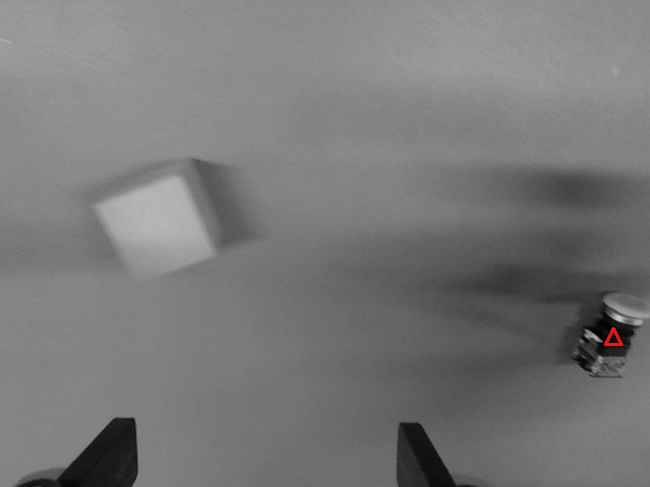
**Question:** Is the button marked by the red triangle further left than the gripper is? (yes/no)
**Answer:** no

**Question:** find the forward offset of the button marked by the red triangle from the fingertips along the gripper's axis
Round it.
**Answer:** 24cm

